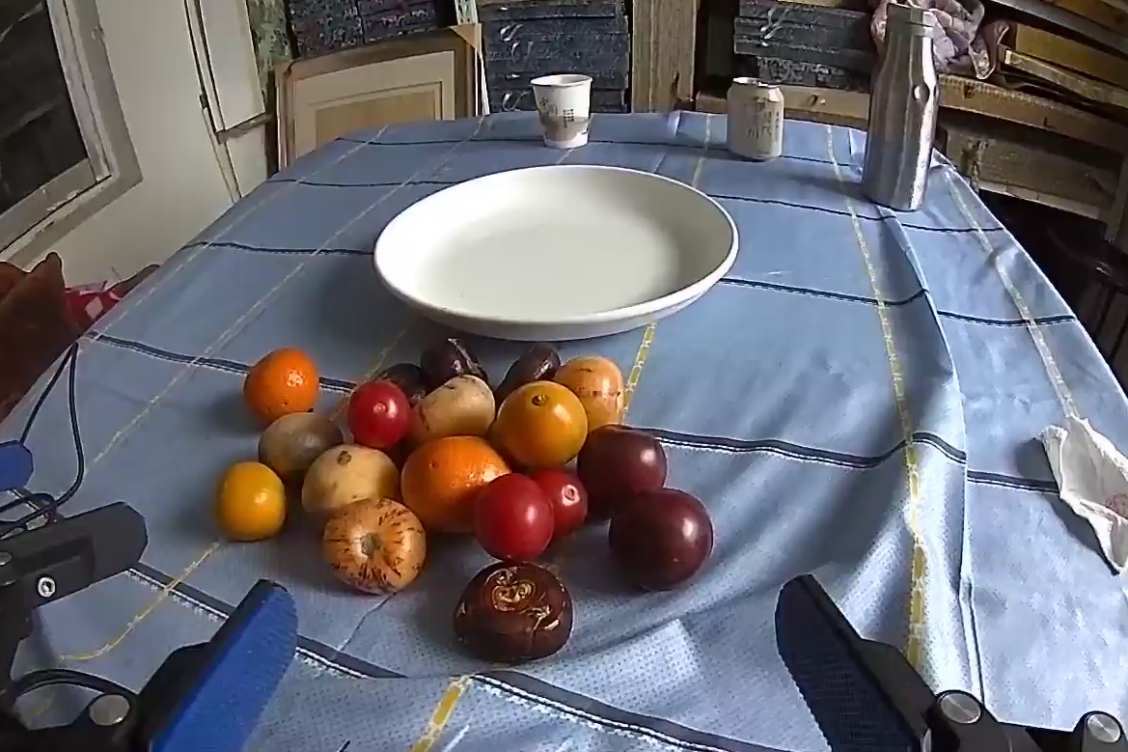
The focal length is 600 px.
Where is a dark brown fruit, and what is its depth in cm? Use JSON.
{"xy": [516, 609], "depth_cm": 19.7}
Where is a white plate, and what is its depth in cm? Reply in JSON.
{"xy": [564, 252], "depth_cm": 43.4}
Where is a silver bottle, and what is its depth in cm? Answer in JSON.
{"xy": [902, 108], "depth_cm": 43.4}
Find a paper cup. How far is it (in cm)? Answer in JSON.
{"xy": [560, 95], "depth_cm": 62.0}
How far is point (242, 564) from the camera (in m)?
0.242
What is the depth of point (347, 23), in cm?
143.0
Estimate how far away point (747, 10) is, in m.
1.133
